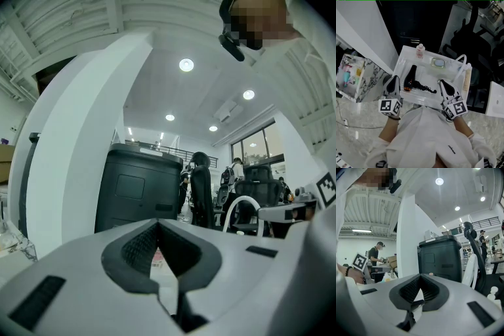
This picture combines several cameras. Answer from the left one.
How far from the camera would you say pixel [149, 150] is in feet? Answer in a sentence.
It's roughly 1.8 feet from the lens.
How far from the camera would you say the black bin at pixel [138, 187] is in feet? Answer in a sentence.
It's roughly 1.8 feet from the lens.
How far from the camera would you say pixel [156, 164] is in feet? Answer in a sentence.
It's roughly 2.0 feet from the lens.
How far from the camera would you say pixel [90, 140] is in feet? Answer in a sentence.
It's roughly 1.0 feet from the lens.
